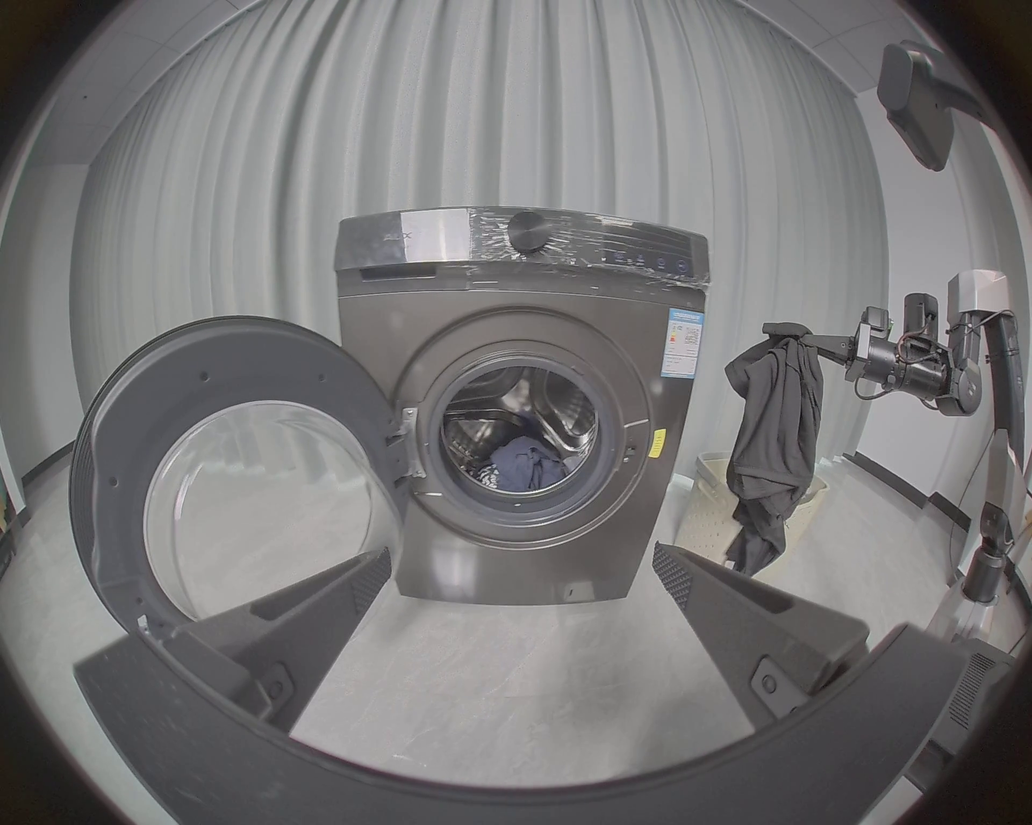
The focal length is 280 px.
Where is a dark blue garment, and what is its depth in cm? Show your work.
Location: (524, 462)
Edges: (497, 469), (557, 457)
Size in the image = sqrt((557 - 497)^2 + (469 - 457)^2) = 61 px
Physical size ≈ 15.0 cm
Distance from the camera = focal length * physical size / size in the image = 280 * 15.0 / 61 = 68.9 cm
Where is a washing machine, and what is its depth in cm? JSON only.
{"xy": [385, 428], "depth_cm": 38.5}
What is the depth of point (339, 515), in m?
0.324
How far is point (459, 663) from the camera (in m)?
0.474
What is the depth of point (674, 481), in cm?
116.4
